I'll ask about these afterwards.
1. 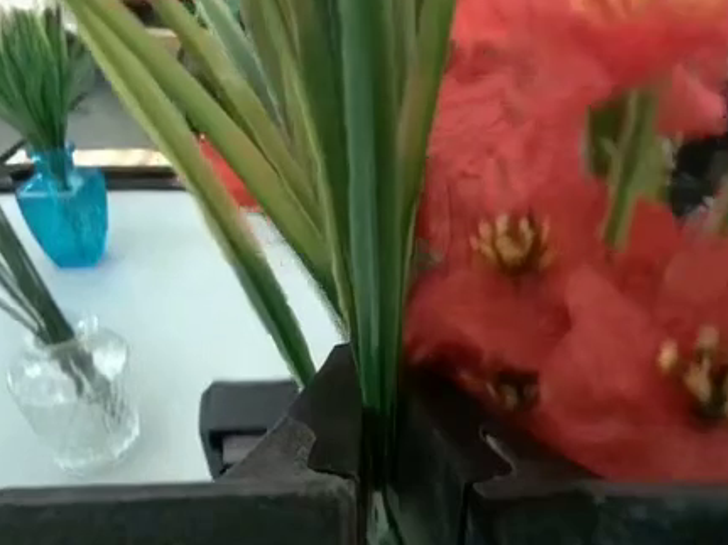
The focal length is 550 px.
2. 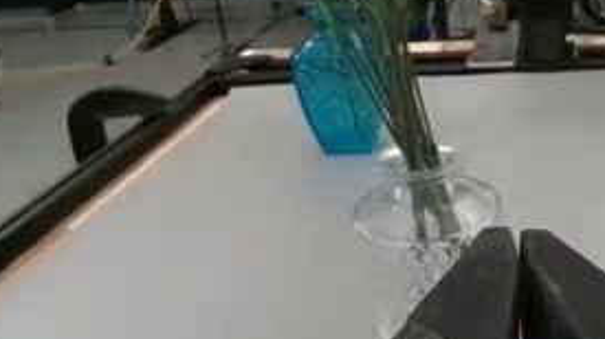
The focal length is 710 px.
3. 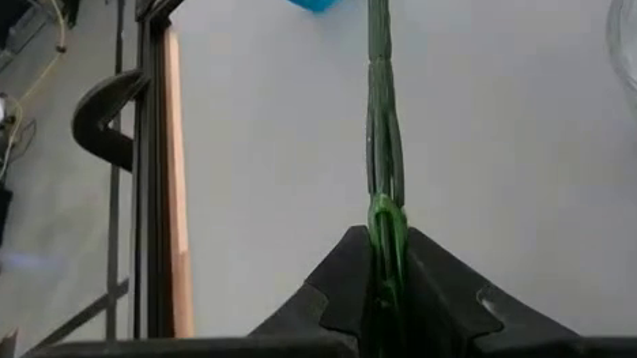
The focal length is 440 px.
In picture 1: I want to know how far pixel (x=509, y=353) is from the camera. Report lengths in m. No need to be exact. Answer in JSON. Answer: {"estimate_m": 0.09}
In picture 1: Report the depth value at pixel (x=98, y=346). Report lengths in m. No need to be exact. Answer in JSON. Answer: {"estimate_m": 0.34}
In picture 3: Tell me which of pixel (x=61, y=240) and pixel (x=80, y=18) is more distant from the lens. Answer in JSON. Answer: {"estimate": "pixel (x=80, y=18)"}
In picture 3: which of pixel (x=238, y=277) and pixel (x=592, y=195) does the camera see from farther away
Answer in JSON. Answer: {"estimate": "pixel (x=238, y=277)"}
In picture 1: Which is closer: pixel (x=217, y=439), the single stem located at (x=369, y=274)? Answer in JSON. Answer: {"estimate": "single stem located at (x=369, y=274)"}
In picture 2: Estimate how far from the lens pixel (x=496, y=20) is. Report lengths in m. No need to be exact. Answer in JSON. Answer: {"estimate_m": 0.86}
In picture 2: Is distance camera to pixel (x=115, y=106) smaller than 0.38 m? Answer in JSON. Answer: {"estimate": false}
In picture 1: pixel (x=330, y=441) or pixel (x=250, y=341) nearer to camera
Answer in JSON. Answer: {"estimate": "pixel (x=330, y=441)"}
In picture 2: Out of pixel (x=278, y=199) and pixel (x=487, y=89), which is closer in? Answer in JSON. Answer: {"estimate": "pixel (x=278, y=199)"}
